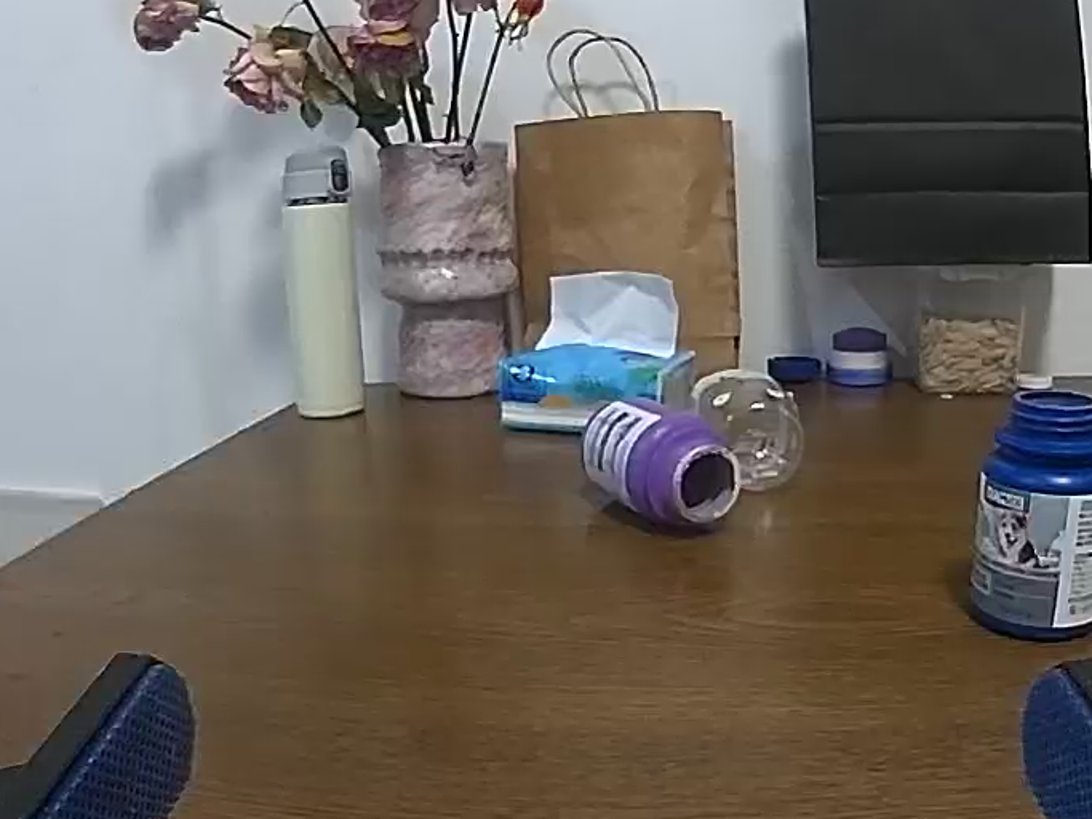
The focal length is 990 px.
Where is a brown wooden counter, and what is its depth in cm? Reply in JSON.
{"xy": [549, 768], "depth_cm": 30.7}
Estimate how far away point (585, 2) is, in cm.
92.0
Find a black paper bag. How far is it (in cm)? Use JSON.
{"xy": [948, 88], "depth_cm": 78.2}
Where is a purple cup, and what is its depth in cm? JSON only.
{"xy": [661, 467], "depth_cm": 51.2}
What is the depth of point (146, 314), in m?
1.03
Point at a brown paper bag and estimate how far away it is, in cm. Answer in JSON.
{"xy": [632, 232], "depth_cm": 90.1}
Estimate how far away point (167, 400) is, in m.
1.05
